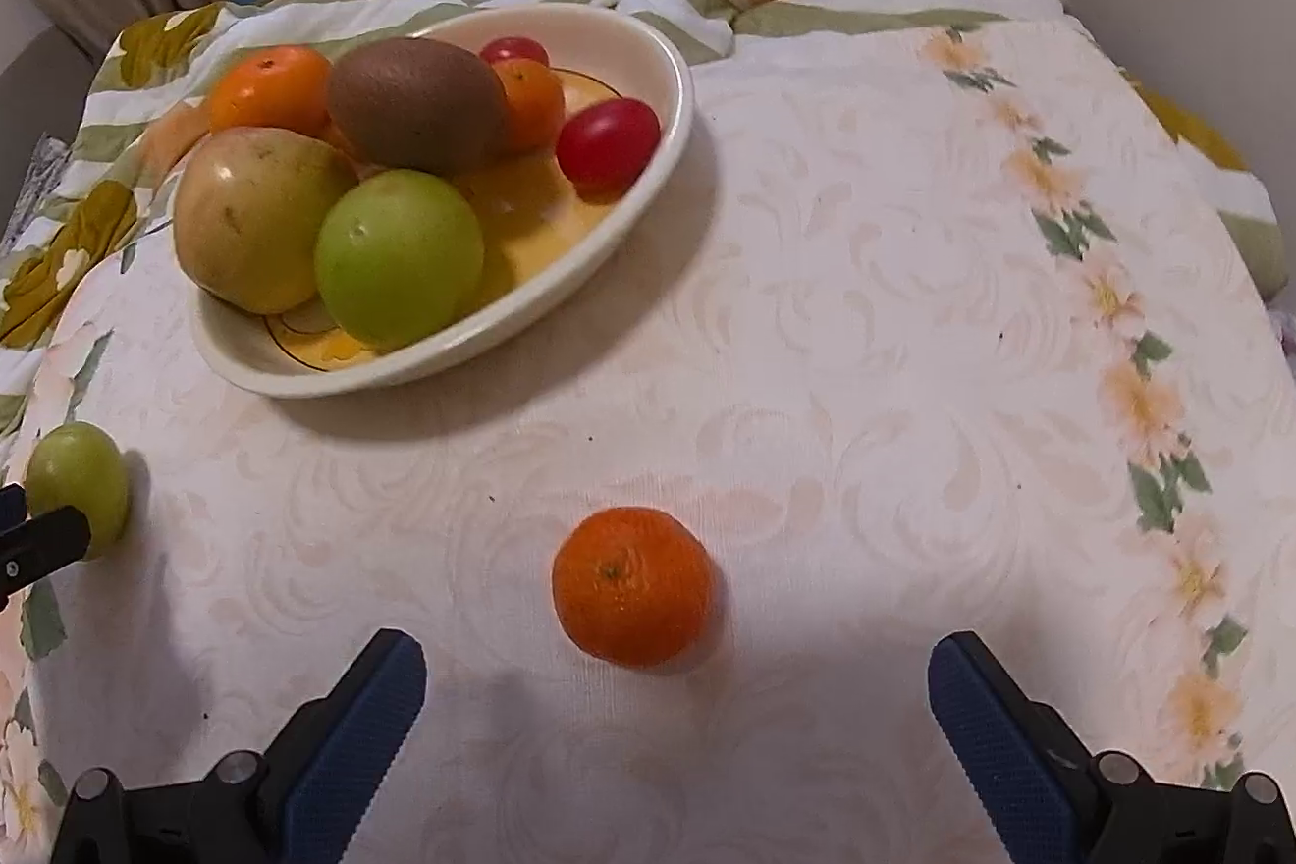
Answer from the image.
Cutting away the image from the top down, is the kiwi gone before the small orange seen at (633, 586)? yes
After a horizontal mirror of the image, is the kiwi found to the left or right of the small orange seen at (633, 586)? right
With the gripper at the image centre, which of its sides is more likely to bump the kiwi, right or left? left
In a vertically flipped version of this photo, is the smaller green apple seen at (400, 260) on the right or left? left
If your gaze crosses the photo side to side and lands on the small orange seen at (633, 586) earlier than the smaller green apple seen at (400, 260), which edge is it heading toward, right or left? left
